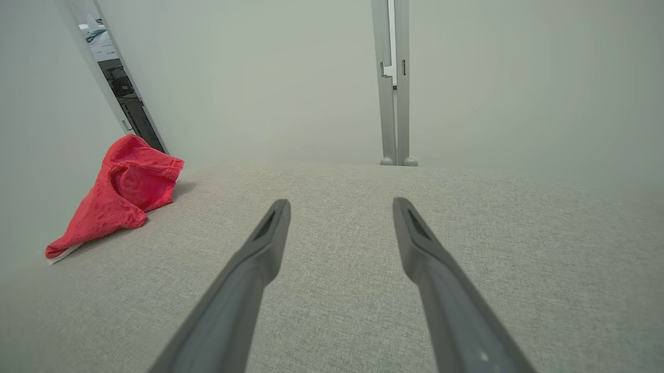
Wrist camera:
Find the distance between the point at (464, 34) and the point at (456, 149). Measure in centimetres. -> 27.3
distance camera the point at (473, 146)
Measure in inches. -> 26.2
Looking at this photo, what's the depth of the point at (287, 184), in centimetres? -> 43.0
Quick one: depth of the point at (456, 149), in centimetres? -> 68.5
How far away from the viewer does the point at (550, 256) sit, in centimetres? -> 22.7
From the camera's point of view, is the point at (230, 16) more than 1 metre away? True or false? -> false
